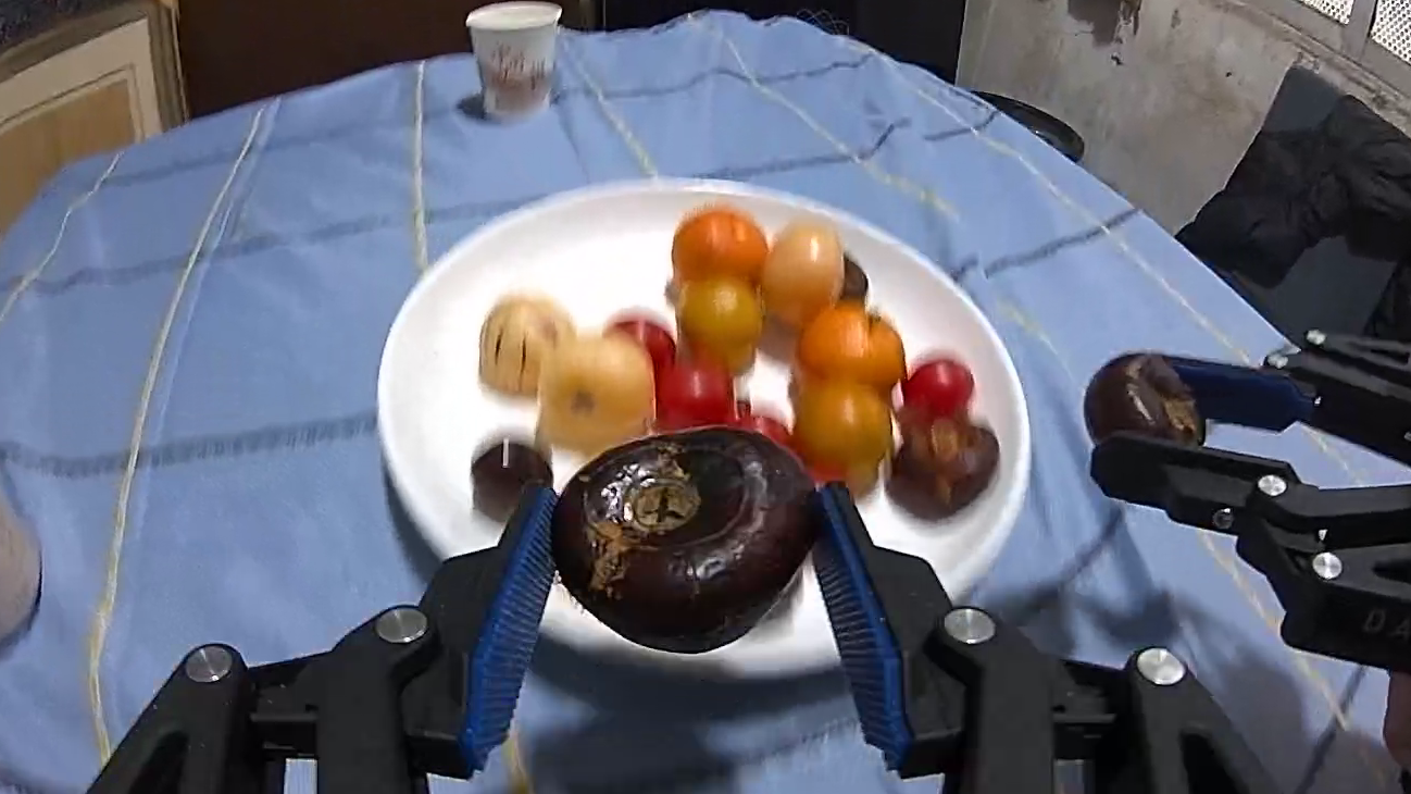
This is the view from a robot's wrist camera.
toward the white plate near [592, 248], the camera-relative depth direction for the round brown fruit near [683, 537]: farther
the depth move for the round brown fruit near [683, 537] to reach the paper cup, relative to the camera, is farther
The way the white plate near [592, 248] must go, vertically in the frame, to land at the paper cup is up.
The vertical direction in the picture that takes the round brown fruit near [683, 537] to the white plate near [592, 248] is up.
